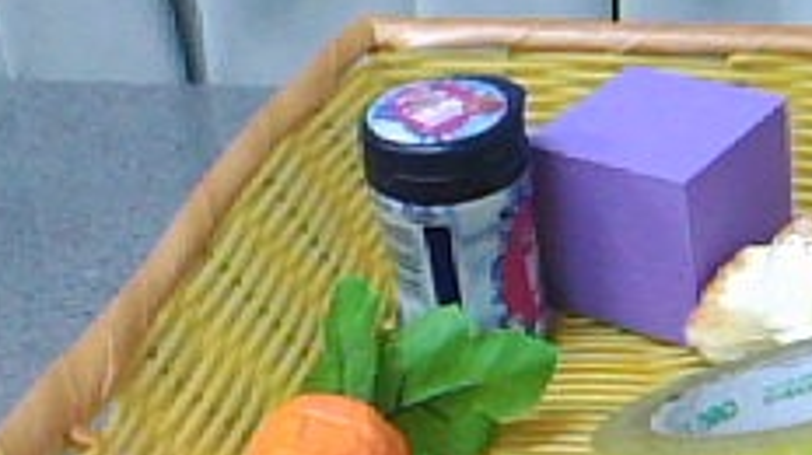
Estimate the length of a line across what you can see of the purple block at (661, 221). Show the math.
True span ≈ 8.8 cm
Edges: (661, 71), (661, 337)
Span in the image = 337 − 71 = 266 px
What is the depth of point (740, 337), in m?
0.51
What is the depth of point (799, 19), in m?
0.73
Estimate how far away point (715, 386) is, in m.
0.43
